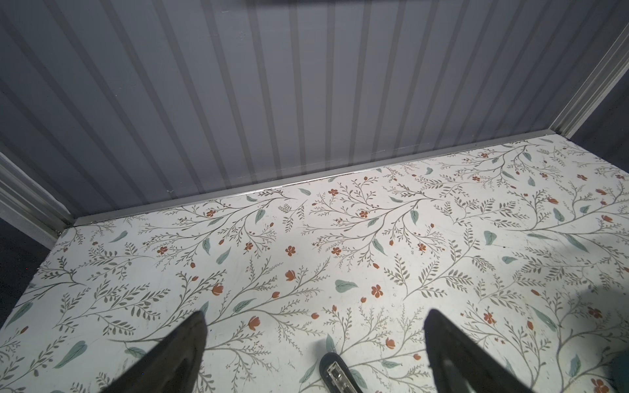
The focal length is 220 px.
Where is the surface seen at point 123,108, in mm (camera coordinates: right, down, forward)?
(-299, -128, 344)

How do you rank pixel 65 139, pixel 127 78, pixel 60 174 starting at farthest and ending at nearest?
pixel 60 174
pixel 65 139
pixel 127 78

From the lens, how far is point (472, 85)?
46.2 cm

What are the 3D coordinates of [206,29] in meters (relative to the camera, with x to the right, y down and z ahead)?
(-0.150, -0.216, 0.305)

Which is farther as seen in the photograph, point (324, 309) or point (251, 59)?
point (251, 59)

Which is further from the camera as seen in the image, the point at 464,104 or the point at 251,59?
the point at 464,104

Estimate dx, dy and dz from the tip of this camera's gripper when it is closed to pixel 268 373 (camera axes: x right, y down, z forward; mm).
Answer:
(-53, 141, 160)

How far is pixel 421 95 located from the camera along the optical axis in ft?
1.479

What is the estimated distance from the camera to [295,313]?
296 millimetres

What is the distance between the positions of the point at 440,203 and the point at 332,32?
1.105 feet

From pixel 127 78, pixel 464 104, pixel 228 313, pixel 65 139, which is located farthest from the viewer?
pixel 464 104

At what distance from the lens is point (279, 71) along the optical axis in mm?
361

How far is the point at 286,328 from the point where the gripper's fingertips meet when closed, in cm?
22.3

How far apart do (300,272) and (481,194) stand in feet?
1.239

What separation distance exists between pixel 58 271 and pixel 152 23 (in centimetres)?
37.9

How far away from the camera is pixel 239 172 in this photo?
0.473m

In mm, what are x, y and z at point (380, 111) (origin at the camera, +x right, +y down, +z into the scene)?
(134, -163, 454)

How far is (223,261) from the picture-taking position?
0.351 metres

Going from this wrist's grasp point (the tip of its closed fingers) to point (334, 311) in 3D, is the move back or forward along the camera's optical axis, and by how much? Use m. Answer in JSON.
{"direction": "forward", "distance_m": 0.203}

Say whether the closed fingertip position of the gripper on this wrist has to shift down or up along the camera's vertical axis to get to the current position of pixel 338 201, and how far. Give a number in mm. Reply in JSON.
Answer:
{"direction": "up", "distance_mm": 41}

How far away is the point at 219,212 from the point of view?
41.8 centimetres

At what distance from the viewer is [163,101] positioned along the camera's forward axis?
35.1 centimetres

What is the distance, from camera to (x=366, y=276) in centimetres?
32.8

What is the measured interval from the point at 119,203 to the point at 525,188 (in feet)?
2.695

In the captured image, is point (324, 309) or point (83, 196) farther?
point (83, 196)

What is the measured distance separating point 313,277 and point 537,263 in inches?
13.41

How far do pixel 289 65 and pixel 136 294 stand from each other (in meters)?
0.397
